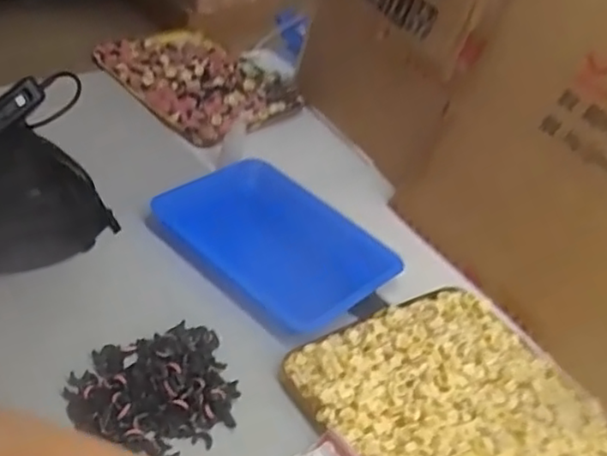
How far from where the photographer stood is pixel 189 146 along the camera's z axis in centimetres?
77.7

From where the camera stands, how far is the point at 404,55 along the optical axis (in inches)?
31.25

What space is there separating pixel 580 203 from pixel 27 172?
50.1 cm

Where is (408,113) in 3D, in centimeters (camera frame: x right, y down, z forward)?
(10.8, -11.8, 79.9)

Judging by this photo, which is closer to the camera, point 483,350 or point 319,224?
point 483,350

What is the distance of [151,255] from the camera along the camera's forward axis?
62.0 cm

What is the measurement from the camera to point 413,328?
603 millimetres

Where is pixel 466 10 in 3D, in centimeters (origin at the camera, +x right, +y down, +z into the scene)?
(14.4, -19.5, 71.0)

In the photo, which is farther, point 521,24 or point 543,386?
point 521,24

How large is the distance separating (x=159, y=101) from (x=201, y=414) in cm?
45.8

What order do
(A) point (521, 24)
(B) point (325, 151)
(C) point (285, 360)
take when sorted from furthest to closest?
(B) point (325, 151), (A) point (521, 24), (C) point (285, 360)

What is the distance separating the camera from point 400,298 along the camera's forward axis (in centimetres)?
64.9

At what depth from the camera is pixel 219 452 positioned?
0.47 metres

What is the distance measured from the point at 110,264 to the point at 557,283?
429mm

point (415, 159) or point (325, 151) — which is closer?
point (415, 159)

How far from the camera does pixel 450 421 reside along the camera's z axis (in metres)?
0.54

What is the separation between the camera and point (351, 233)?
2.327 feet

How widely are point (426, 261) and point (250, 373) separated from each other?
0.843 feet

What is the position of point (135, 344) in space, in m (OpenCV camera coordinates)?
(-0.142, 0.098, 0.522)

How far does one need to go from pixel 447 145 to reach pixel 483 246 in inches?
4.42

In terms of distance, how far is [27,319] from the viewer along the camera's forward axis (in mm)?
542

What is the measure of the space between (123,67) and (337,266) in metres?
0.42

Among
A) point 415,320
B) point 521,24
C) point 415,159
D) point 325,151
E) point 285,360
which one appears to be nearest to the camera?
point 285,360
